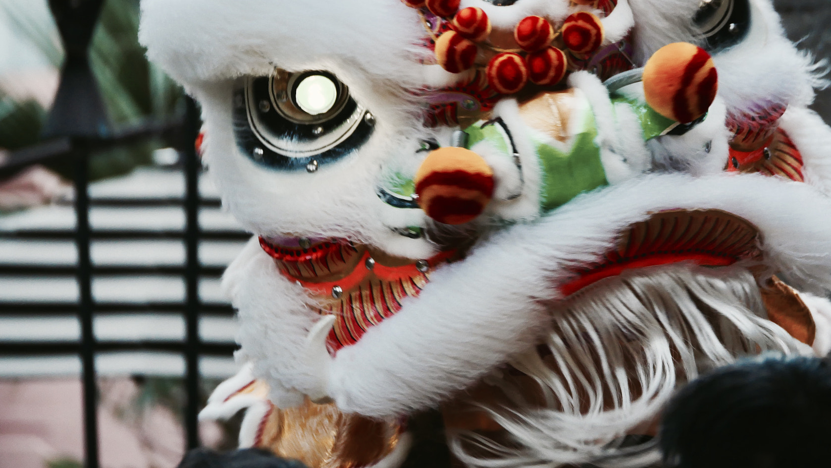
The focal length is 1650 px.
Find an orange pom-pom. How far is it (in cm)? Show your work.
Pixel: (453, 185)
Edges: (417, 195), (492, 173)
Size in the image = √((492 − 417)² + (195 − 173)²) = 78 px
Actual size ≈ 7.4 cm
Distance = focal length × actual size / size in the image = 1650 × 7.4 / 78 = 156.5 cm
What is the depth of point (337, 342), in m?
1.688
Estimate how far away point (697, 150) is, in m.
1.628
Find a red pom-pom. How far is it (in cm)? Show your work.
Pixel: (680, 81)
Edges: (675, 42), (685, 123)
Size in the image = √((685 − 675)² + (123 − 42)²) = 82 px
Actual size ≈ 7.7 cm
Distance = focal length × actual size / size in the image = 1650 × 7.7 / 82 = 154.9 cm
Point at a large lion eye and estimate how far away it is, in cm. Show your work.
Pixel: (297, 119)
Edges: (233, 114), (372, 125)
Size in the image = √((372 − 233)² + (125 − 114)²) = 139 px
Actual size ≈ 14.2 cm
Distance = focal length × actual size / size in the image = 1650 × 14.2 / 139 = 168.6 cm
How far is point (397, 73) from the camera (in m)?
1.633
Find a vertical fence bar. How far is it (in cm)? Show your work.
Pixel: (193, 271)
Edges: (190, 97), (193, 444)
Size in the image = √((193 − 190)² + (444 − 97)²) = 347 px
Actual size ≈ 55.4 cm
Distance = focal length × actual size / size in the image = 1650 × 55.4 / 347 = 263.4 cm
